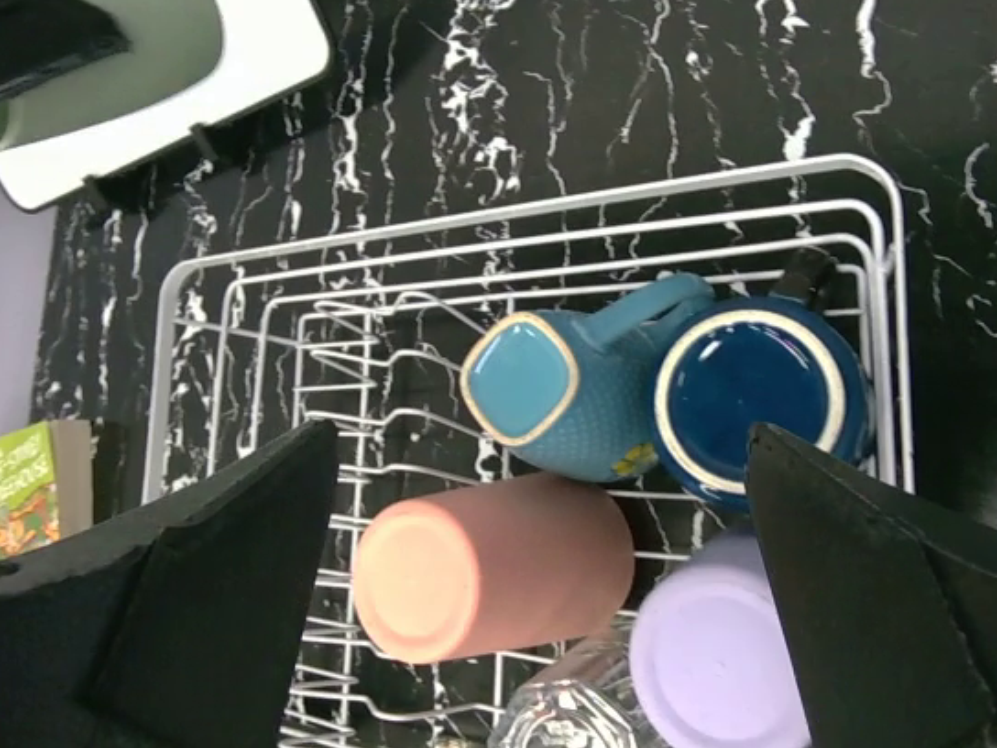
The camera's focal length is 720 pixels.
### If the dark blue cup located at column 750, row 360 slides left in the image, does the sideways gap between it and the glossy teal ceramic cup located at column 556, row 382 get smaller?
yes

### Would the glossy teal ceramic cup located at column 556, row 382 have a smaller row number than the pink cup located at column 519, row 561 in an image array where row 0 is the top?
yes

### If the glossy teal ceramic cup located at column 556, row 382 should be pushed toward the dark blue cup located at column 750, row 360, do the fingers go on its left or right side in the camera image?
left

